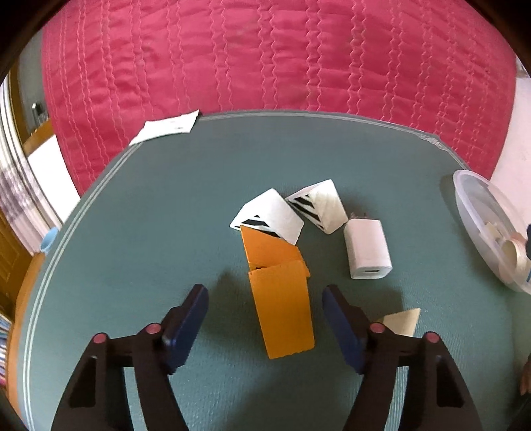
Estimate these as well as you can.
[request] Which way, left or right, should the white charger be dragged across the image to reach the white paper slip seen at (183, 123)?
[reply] left
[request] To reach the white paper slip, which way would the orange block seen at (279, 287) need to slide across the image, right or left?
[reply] left
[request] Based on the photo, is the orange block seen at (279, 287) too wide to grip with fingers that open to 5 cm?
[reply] nope
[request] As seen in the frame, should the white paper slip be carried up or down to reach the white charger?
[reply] down
